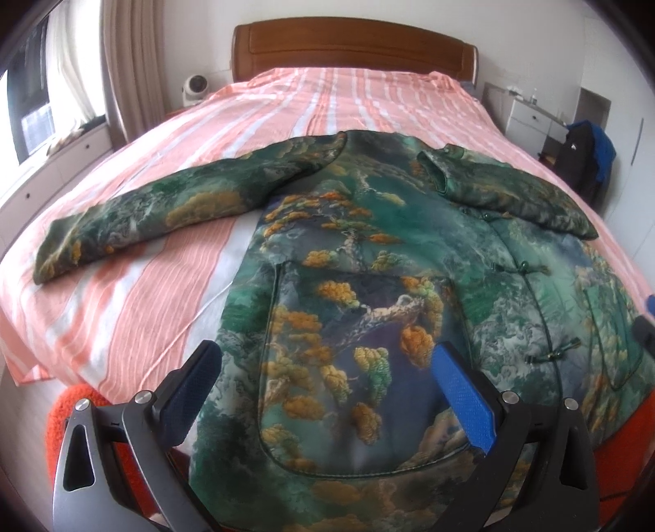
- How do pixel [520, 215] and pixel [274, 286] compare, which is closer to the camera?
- Pixel [274, 286]
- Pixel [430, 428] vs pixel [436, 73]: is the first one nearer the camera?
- Yes
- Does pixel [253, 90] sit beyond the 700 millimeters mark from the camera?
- Yes
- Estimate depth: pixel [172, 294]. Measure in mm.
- 211 millimeters
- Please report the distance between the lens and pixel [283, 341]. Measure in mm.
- 156 millimeters
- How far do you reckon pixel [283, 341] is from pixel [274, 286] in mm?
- 43 millimeters
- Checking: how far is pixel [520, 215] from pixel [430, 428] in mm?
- 351 millimeters
